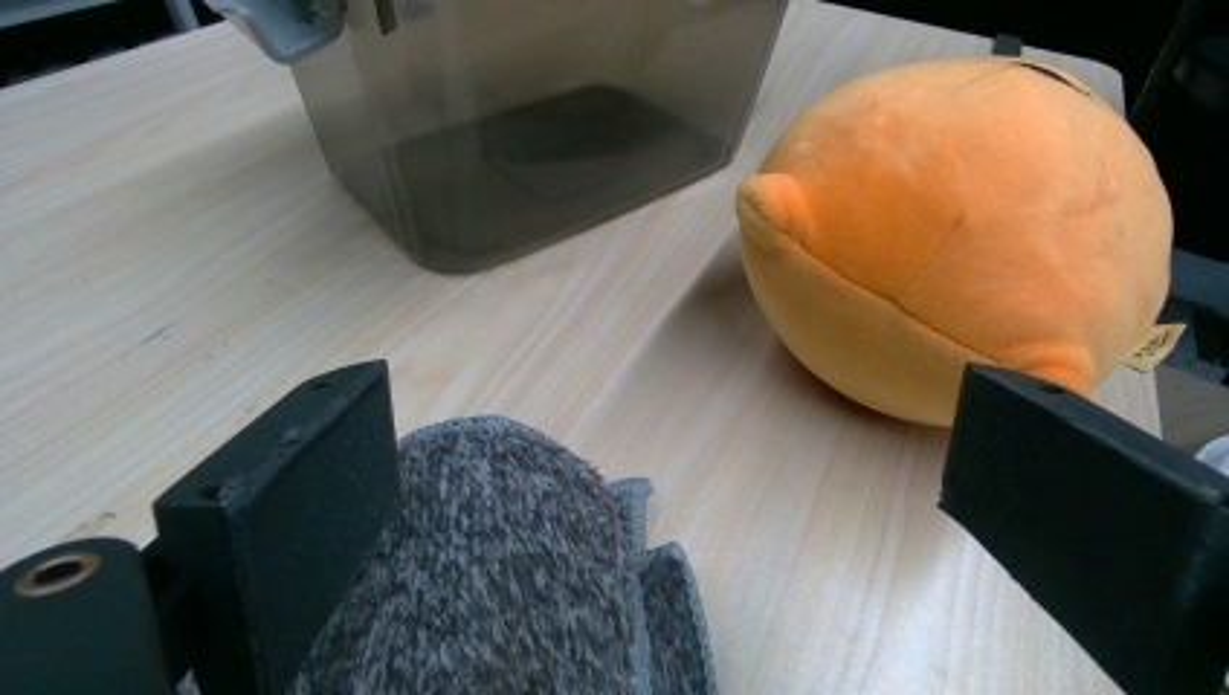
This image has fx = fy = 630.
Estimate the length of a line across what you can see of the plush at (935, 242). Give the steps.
Actual size ≈ 12.3 cm
Opposite edges: (750, 282), (1164, 194)
Apparent size = √((1164 − 750)² + (282 − 194)²) = 423 px
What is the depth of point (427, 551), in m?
0.136
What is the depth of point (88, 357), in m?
0.227
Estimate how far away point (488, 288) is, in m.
0.267
